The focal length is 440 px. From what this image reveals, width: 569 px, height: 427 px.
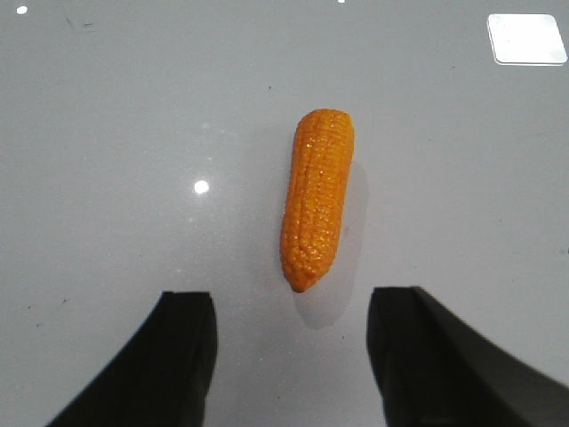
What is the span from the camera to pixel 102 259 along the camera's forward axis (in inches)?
12.29

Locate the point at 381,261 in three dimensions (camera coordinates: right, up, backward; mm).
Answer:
(69, -40, -302)

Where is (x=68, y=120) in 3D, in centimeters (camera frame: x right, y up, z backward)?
(-18.0, 7.0, -37.3)

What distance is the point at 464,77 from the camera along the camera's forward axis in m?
0.378

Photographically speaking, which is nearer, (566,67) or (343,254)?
(343,254)

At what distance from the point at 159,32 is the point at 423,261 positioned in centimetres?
32.0

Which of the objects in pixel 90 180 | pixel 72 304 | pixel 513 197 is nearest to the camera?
pixel 72 304

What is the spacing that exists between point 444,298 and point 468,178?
97 millimetres

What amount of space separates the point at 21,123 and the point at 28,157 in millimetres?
38

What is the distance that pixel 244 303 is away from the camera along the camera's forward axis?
0.292m

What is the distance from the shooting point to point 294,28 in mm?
417

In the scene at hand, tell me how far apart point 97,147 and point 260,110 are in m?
0.137

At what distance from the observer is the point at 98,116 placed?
375 mm

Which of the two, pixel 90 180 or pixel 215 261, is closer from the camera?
pixel 215 261

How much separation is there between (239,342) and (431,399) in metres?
0.217

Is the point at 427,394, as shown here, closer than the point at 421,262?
Yes

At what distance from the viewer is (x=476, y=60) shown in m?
0.387

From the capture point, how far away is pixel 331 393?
0.264 m

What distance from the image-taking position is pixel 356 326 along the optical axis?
0.282 metres

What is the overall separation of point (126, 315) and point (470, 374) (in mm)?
258

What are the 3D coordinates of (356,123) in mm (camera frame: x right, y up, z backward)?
(61, 66, -360)

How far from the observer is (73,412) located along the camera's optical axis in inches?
2.84

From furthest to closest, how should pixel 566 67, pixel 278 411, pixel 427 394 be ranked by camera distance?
pixel 566 67 → pixel 278 411 → pixel 427 394
